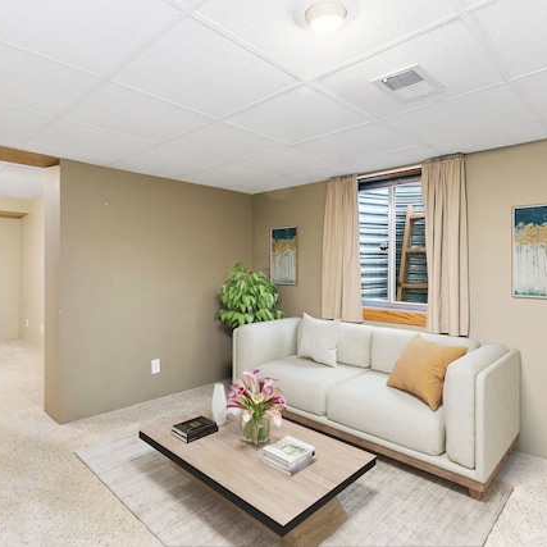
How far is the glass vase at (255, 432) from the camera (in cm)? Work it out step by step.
Edges: (254, 418), (254, 447)
Real span ≈ 16.3 cm
Span in the image = 447 - 418 = 29 px
Focal length ≈ 390 px
Depth = focal length * real span / span in the image = 390 * 16.3 / 29 = 219.2 cm
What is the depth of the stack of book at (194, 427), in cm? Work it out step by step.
Edges: (174, 436), (215, 421)
Real span ≈ 26.4 cm
Span in the image = sqrt((215 - 174)^2 + (436 - 421)^2) = 44 px
Depth = focal length * real span / span in the image = 390 * 26.4 / 44 = 234.0 cm
